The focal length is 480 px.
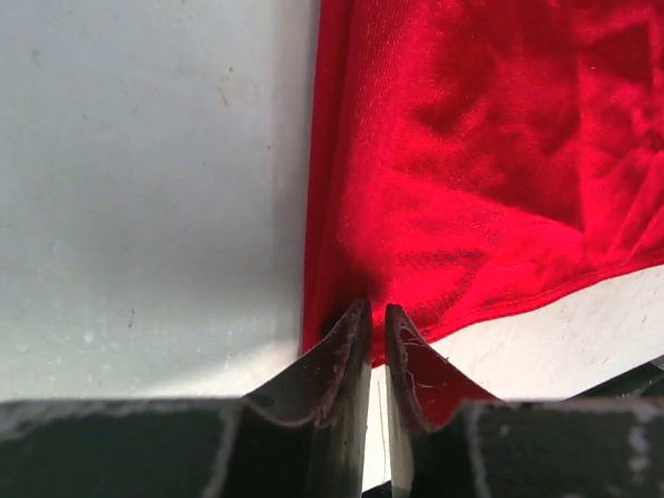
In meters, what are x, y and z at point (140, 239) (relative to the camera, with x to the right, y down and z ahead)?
(-0.041, -0.002, 0.107)

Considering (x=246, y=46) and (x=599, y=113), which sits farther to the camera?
(x=599, y=113)

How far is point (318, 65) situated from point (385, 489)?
20.8 cm

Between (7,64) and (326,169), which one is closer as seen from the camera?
(7,64)

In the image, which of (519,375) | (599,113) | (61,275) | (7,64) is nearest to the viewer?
(7,64)

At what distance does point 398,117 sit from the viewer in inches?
4.72

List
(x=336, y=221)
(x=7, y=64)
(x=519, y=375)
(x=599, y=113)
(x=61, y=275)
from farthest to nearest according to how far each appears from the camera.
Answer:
(x=519, y=375), (x=599, y=113), (x=336, y=221), (x=61, y=275), (x=7, y=64)

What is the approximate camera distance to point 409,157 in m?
0.13

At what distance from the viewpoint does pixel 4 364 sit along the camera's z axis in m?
0.11

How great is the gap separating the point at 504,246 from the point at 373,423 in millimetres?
89

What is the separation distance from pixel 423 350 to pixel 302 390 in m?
0.03

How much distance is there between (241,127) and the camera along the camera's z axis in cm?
10.5

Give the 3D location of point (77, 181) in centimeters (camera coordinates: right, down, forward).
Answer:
(-4.8, -1.3, 9.5)

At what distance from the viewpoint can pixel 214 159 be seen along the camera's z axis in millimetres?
106

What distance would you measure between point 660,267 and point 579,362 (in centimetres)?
7.6

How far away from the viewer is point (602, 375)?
318 mm

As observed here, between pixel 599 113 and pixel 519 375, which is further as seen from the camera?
pixel 519 375

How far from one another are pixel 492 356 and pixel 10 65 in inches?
7.95

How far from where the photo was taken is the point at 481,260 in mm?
166

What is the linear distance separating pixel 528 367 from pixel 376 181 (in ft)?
0.56

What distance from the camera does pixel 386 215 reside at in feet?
0.44

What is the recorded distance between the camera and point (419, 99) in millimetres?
121

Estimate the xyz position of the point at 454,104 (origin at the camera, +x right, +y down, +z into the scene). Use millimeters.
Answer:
(34, -40, 128)
